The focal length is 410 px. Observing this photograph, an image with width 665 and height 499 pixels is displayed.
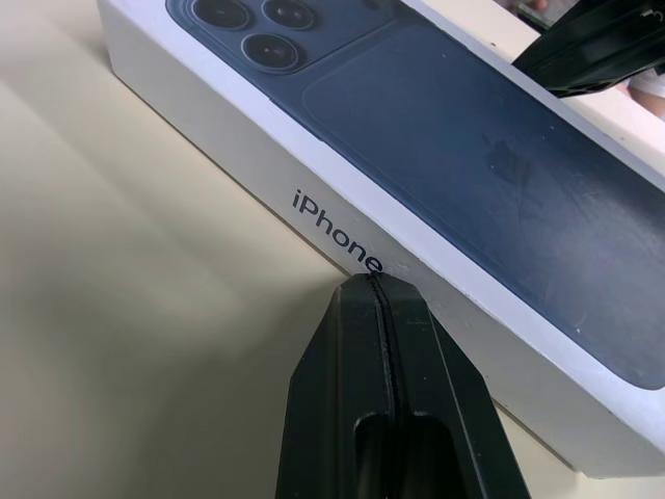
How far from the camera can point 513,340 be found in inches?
3.22

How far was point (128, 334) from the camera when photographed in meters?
0.09

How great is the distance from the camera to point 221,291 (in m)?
0.10

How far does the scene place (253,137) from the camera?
0.10m

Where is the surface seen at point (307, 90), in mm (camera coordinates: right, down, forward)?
(-6, -40, 101)

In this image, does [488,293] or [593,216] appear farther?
[593,216]

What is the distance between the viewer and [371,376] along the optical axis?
0.06 metres

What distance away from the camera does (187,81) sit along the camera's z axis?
99mm

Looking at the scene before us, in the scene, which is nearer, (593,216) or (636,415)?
(636,415)

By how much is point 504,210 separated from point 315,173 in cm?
4.7

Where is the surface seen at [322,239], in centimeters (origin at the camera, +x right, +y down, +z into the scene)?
(-0.3, -0.3, 10.2)

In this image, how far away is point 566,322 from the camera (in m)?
0.09

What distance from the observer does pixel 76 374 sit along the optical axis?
0.08m

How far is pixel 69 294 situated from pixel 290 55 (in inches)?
3.08

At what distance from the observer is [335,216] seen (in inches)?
3.66

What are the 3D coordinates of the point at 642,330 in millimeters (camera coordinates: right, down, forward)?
(69, 18, 90)

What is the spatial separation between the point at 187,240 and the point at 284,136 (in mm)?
35

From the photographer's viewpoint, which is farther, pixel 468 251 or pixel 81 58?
pixel 81 58

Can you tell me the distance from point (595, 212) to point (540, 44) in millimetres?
75

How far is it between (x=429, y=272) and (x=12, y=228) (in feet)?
0.30
